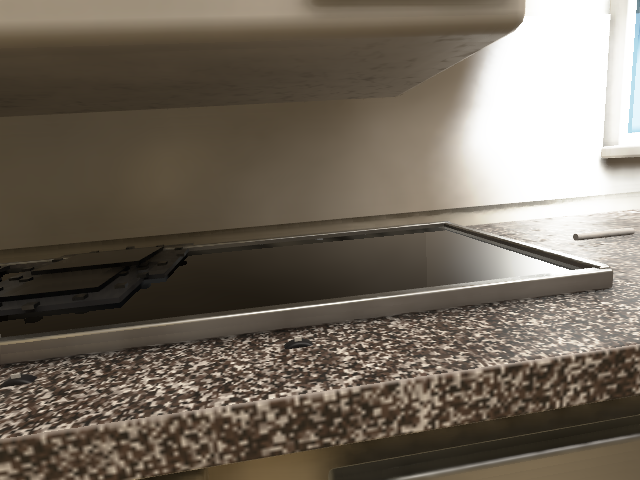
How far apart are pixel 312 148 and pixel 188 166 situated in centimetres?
38.4

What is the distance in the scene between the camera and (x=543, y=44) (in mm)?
1281

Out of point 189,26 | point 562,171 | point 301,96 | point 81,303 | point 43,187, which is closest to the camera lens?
point 189,26

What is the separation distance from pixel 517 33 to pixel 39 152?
1.511 m

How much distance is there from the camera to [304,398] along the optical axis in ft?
1.163

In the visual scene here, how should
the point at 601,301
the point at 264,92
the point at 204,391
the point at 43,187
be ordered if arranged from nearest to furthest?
the point at 204,391, the point at 601,301, the point at 264,92, the point at 43,187

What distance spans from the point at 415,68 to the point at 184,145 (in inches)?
31.39

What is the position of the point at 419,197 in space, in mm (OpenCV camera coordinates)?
(334, -143, 1310)

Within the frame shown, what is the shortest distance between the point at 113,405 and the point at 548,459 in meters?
0.485

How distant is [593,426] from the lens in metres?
0.500

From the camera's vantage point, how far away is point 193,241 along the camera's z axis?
4.090 ft

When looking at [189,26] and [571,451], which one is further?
[571,451]

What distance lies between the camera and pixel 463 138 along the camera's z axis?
4.254 ft

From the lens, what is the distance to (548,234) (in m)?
0.951

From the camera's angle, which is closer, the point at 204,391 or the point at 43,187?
the point at 204,391

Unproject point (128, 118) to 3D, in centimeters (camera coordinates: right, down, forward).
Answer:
(-55.9, -35.5, 114.0)

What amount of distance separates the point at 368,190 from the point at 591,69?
86.6cm

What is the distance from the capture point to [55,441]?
0.328 metres

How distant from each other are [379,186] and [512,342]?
908 mm

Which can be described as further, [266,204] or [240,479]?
[266,204]

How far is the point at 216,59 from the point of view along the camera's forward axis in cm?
48.0

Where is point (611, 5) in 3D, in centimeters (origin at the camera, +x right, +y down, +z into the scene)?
(96.3, -77.5, 128.9)

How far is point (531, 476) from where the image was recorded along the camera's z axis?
0.464 meters
